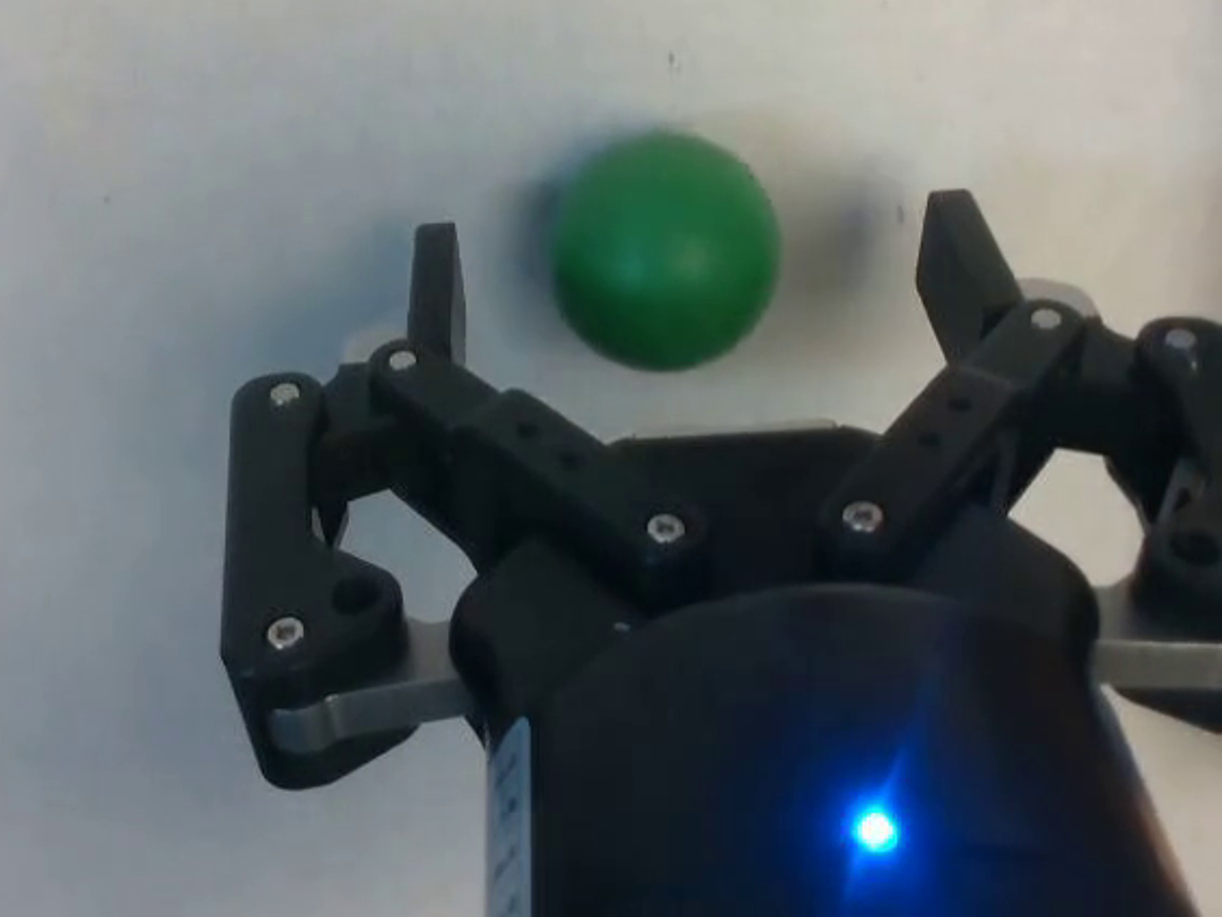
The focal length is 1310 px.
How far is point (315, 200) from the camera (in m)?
0.265
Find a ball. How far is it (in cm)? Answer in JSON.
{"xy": [666, 252], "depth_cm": 22.4}
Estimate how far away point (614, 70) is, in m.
0.249
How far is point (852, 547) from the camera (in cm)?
12.9
